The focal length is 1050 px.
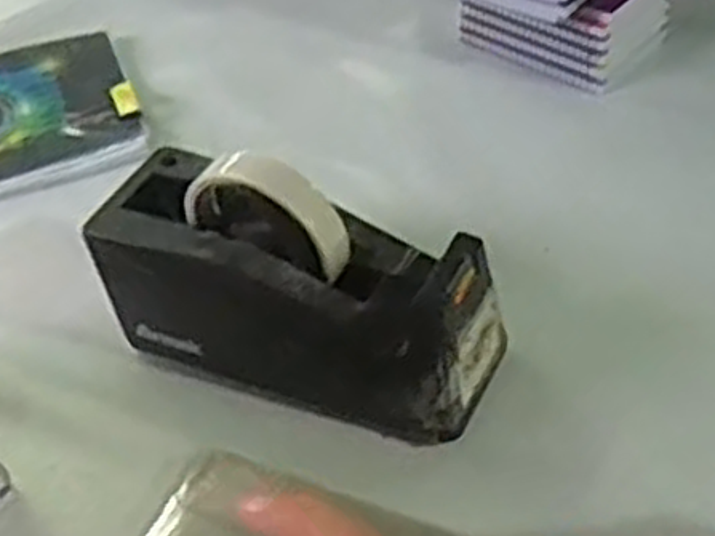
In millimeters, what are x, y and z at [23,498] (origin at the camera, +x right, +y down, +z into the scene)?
(-164, 115, 543)

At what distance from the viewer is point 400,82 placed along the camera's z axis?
769mm

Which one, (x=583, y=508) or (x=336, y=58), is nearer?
(x=583, y=508)

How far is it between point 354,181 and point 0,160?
0.23 m

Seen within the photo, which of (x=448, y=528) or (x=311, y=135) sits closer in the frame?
(x=448, y=528)

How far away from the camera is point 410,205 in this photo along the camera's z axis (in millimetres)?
663

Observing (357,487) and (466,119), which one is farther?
(466,119)

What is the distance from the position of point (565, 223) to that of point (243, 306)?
21.6 centimetres

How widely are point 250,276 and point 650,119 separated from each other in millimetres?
332

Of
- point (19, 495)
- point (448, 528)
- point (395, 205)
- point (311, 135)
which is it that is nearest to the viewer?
point (448, 528)

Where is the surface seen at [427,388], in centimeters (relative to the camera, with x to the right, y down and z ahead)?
(3.4, 5.8, 50.9)

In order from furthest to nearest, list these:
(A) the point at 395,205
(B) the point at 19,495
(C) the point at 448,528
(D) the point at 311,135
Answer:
(D) the point at 311,135
(A) the point at 395,205
(B) the point at 19,495
(C) the point at 448,528

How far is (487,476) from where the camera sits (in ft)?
1.68

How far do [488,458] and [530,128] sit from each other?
10.26 inches

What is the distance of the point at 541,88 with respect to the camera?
2.369 ft

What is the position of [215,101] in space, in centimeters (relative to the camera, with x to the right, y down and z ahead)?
(-9.8, -11.6, 77.4)

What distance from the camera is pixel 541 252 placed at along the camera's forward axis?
623 mm

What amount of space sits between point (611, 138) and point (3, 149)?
40.2cm

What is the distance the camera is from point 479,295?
0.52m

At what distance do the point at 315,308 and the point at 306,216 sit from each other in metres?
0.04

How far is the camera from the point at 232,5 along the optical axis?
0.87m

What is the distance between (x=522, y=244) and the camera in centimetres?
62.1

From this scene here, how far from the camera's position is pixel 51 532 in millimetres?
530
